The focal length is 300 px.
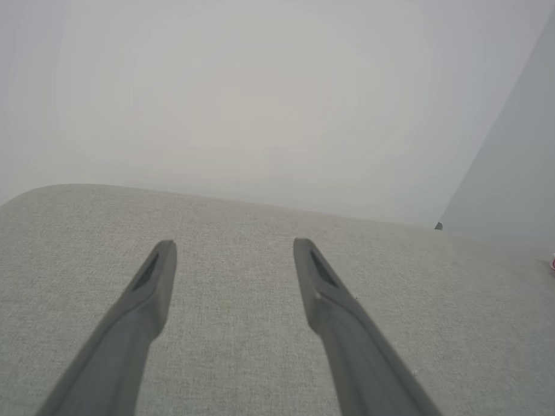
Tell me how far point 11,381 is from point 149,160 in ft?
1.562

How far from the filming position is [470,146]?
64.9 centimetres

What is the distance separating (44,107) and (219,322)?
21.87 inches

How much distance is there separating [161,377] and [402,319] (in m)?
0.204

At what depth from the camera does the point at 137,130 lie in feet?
1.796

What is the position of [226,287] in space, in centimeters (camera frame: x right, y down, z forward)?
(-4.6, 7.2, 26.6)

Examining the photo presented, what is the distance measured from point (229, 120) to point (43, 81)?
0.350 m

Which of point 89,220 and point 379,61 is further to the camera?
point 379,61

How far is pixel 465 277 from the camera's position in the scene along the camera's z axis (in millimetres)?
340

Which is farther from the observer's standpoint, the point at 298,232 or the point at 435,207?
the point at 435,207

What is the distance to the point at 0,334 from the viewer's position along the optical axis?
0.191 m

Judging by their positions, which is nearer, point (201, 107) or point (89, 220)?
point (89, 220)

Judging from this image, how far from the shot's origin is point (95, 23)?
17.24 inches

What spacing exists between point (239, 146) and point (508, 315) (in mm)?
468

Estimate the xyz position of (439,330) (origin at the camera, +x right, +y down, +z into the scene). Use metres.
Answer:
(0.138, 0.105, 0.273)

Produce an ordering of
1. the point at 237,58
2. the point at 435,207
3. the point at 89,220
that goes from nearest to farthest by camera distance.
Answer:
the point at 89,220 < the point at 237,58 < the point at 435,207

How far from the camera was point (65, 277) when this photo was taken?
0.797 ft

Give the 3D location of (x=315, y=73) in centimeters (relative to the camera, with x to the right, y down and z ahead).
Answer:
(6.8, -24.2, 53.4)

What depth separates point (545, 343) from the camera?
0.284 metres

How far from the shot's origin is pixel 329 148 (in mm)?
615

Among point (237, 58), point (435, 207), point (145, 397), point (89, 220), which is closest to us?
point (145, 397)

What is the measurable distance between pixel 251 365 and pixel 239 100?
1.496 ft

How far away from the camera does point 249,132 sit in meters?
0.578
